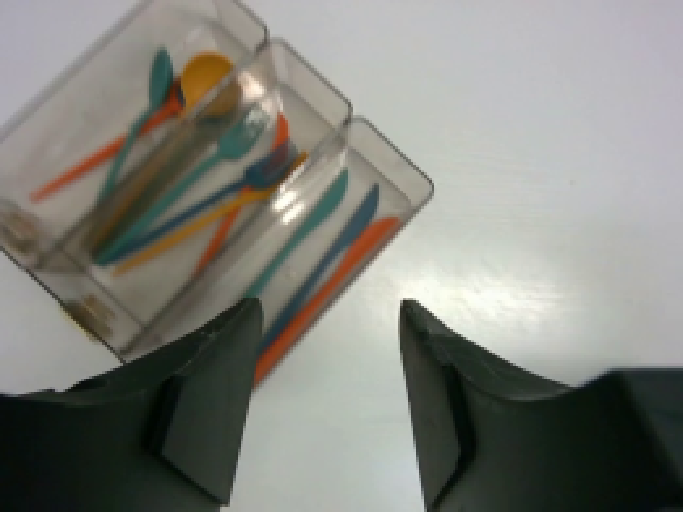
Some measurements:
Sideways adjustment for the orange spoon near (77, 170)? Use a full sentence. The TCP must translate sideways to align with the orange spoon near (77, 170), by 0.204m left.
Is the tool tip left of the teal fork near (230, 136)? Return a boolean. False
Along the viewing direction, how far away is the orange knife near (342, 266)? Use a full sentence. The camera is separated from the orange knife near (342, 266) by 0.334m.
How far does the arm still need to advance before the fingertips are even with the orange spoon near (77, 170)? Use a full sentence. The axial distance from the jaws to the orange spoon near (77, 170) is 0.180m.
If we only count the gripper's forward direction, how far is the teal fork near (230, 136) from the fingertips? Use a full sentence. The remaining forward travel before the fingers are even with the teal fork near (230, 136) is 0.206m.
